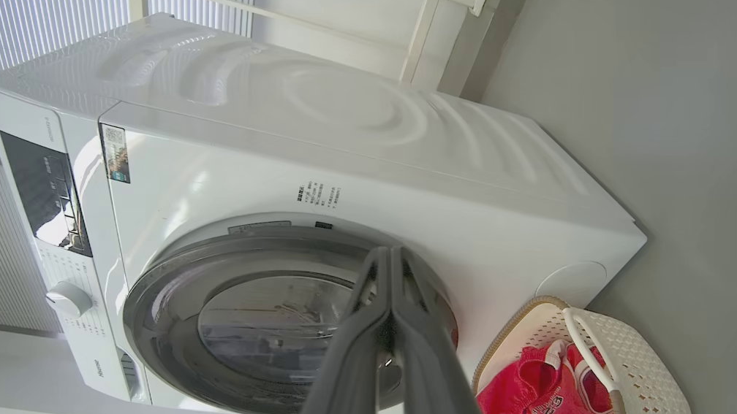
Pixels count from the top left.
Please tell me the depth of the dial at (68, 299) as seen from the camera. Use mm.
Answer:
512 millimeters
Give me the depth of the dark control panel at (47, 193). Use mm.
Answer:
436 millimeters
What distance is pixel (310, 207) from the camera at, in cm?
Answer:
45 centimeters
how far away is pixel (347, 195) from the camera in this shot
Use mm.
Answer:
440 millimeters
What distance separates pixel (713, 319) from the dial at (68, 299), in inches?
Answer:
34 inches
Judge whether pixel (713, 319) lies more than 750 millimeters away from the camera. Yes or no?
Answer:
no
